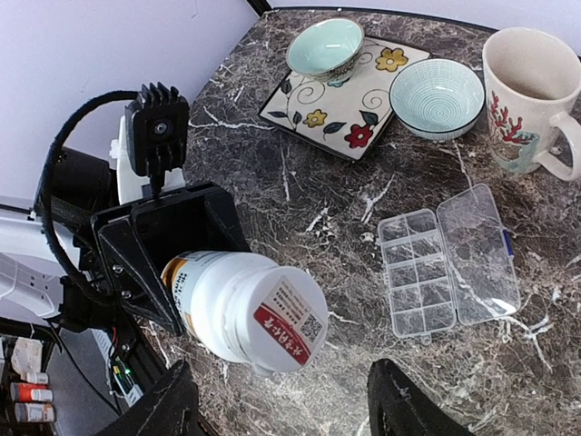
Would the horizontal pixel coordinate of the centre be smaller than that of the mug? Yes
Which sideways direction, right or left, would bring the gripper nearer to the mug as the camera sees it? Right
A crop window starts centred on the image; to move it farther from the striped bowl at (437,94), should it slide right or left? Left
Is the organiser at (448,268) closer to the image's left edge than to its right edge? No
